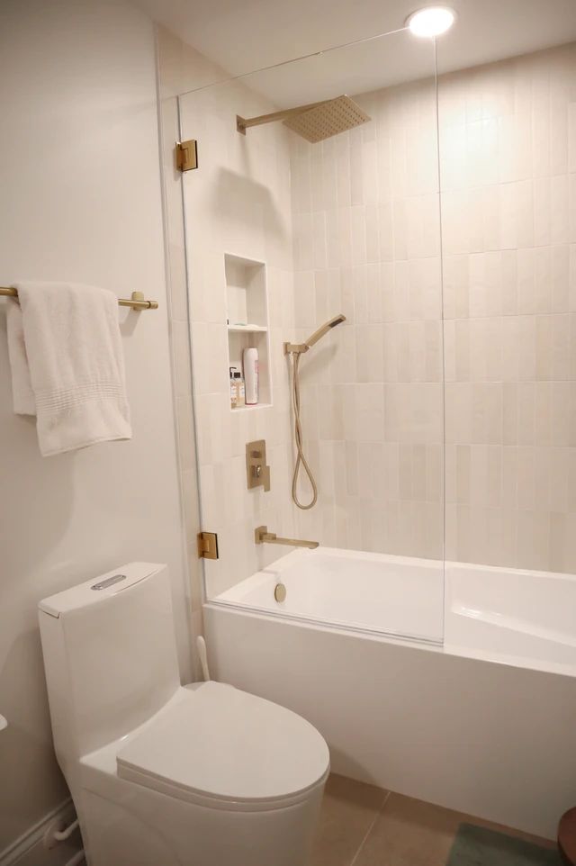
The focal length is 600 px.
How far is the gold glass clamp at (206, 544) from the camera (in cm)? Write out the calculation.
Opposite edges: (208, 531), (208, 559)
Real size ≈ 10.7 cm
Apparent size = 559 − 531 = 28 px
Distance = focal length × real size ÷ apparent size = 600 × 10.7 ÷ 28 = 229.3 cm
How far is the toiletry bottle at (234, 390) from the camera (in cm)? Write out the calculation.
Opposite edges: (233, 366), (233, 408)
Real size ≈ 17.3 cm
Apparent size = 408 − 366 = 42 px
Distance = focal length × real size ÷ apparent size = 600 × 17.3 ÷ 42 = 247.1 cm
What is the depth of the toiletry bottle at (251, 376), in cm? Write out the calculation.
Opposite edges: (250, 347), (250, 405)
Real size ≈ 24.5 cm
Apparent size = 405 − 347 = 58 px
Distance = focal length × real size ÷ apparent size = 600 × 24.5 ÷ 58 = 253.4 cm
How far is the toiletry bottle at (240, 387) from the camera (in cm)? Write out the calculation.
Opposite edges: (238, 371), (241, 407)
Real size ≈ 15.3 cm
Apparent size = √((241 − 238)² + (407 − 371)²) = 36 px
Distance = focal length × real size ÷ apparent size = 600 × 15.3 ÷ 36 = 255.0 cm
